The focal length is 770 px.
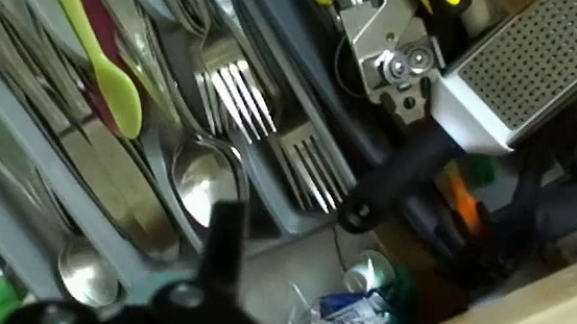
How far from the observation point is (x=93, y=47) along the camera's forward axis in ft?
1.660

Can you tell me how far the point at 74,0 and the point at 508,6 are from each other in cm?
27.2

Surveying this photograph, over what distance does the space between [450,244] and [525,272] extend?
4.9 cm

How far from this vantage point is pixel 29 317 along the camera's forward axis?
4.33 inches

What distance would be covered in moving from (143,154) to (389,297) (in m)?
0.199

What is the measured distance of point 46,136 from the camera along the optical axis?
21.36 inches

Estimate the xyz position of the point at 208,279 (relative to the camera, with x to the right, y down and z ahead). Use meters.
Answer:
(-0.014, 0.020, 0.129)

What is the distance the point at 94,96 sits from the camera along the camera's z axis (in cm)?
52.5

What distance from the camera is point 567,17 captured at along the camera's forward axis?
1.268 feet

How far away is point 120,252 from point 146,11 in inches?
7.23

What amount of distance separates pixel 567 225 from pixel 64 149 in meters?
0.345

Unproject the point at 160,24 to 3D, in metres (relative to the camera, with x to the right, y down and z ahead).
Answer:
(-0.083, -0.089, 0.491)

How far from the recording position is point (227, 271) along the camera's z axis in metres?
0.133

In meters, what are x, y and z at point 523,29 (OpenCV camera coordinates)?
(0.119, -0.067, 0.392)

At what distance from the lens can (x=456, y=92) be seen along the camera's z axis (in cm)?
41.3

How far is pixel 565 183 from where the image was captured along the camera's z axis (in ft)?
1.596

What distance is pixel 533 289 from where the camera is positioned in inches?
15.79

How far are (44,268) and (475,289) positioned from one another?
12.63 inches
